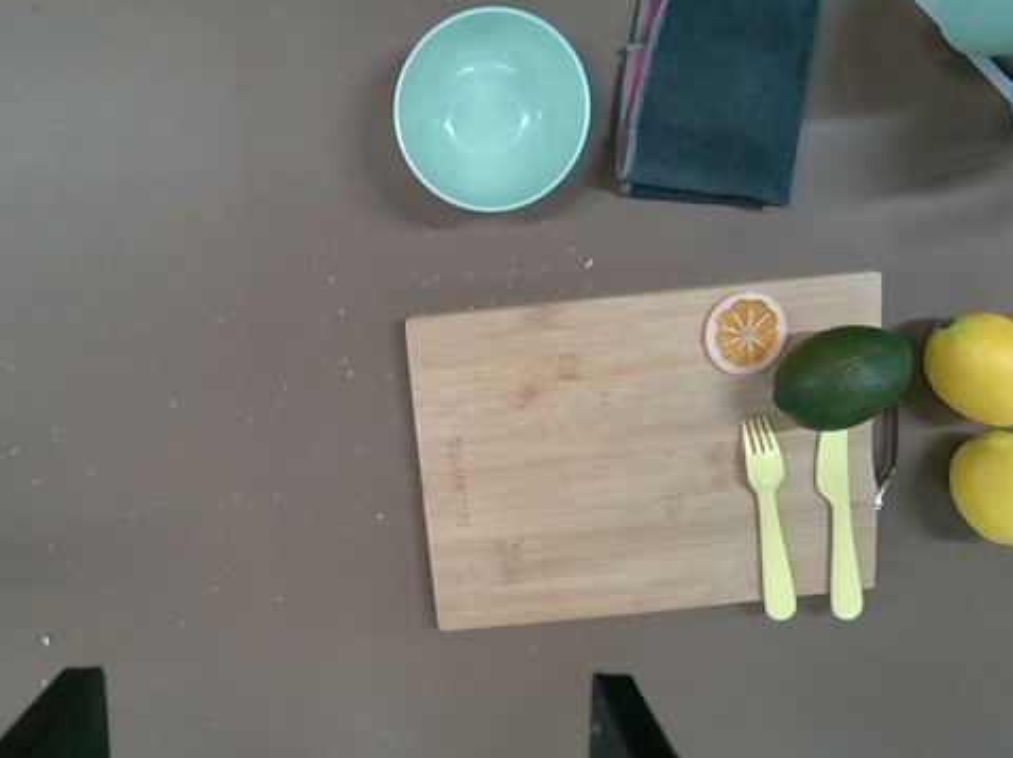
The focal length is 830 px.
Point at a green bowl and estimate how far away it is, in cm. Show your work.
Position in the image: (493, 88)
Opposite edges: (491, 7), (491, 211)
Size in pixels = 211 - 7 = 204 px
Actual size ≈ 12.2 cm
Distance = focal length · actual size / size in pixels = 830 · 12.2 / 204 = 49.6 cm
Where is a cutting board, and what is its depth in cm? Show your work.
Position in the image: (578, 423)
Opposite edges: (642, 296), (669, 609)
Size in pixels = √((669 - 642)² + (609 - 296)²) = 314 px
Actual size ≈ 23.5 cm
Distance = focal length · actual size / size in pixels = 830 · 23.5 / 314 = 62.1 cm
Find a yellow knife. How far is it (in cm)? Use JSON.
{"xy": [833, 444], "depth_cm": 57.8}
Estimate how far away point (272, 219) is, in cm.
56.9
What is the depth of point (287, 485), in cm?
61.0
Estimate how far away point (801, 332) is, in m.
0.562
